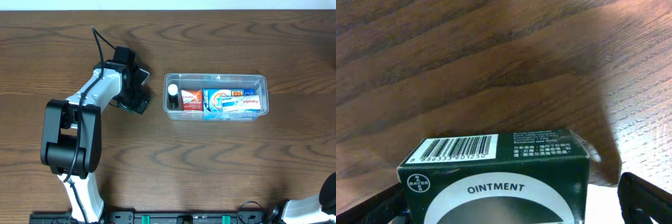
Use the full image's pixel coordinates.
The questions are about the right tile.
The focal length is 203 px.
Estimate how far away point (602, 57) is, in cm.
8.1
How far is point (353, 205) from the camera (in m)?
0.10
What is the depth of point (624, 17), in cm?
7.7
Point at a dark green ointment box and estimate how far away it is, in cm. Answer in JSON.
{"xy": [497, 171], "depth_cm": 6.5}
